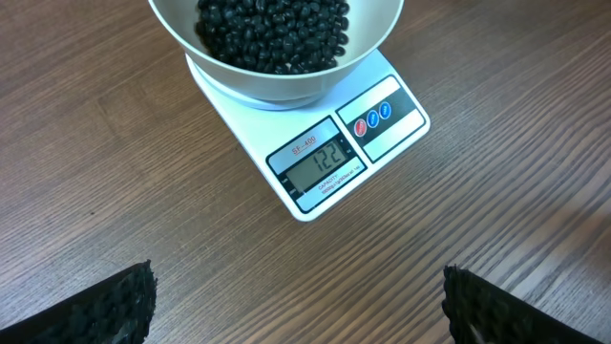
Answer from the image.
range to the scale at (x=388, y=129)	11 inches.
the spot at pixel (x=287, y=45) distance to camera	9 inches.
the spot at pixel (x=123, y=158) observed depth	10 inches.
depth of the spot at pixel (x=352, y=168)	10 inches.
